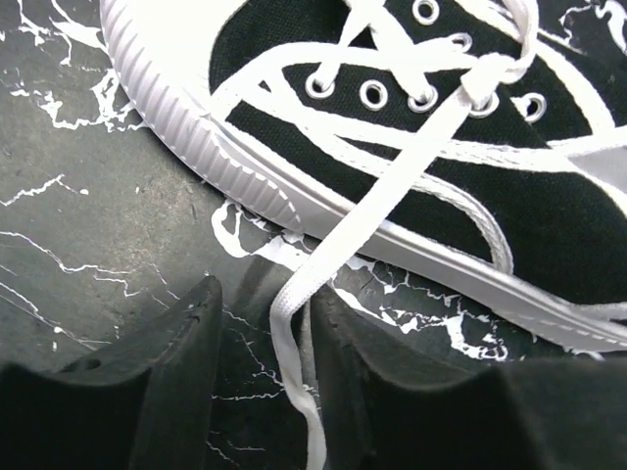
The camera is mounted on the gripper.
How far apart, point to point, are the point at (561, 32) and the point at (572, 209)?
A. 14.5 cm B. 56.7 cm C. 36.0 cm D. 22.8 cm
A
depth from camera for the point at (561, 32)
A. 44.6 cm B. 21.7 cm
B
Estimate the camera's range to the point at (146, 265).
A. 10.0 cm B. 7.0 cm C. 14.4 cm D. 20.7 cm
C
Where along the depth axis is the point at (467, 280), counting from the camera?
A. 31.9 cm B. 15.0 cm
B
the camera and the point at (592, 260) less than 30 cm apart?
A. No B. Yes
B
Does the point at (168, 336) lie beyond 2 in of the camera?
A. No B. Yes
B
